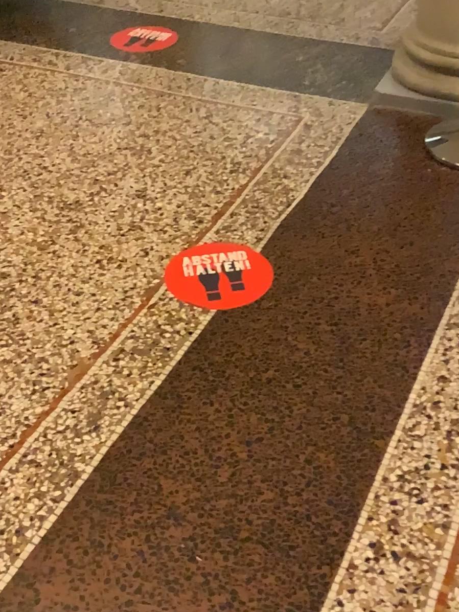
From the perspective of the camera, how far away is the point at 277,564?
1.52m

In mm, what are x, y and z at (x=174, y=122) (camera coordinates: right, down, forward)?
(-198, -658, 2908)

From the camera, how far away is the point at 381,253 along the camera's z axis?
2.27 metres

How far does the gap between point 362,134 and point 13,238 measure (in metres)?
1.24

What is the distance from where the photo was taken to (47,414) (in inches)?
71.6

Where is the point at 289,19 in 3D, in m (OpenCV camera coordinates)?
(0.28, -1.32, 3.73)

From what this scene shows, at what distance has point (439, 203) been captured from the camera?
247 cm

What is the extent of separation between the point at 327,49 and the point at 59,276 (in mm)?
1789

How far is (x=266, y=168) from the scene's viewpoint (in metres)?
2.65

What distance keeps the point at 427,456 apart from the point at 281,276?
687mm

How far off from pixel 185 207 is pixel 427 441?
3.60 ft

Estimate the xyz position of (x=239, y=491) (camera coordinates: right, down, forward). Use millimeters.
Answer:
(21, 374, 1651)

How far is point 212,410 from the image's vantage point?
1823 millimetres

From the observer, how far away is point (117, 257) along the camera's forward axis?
2285 mm

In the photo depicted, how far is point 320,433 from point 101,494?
480mm

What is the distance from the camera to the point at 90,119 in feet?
9.66

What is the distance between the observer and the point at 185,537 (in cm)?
157
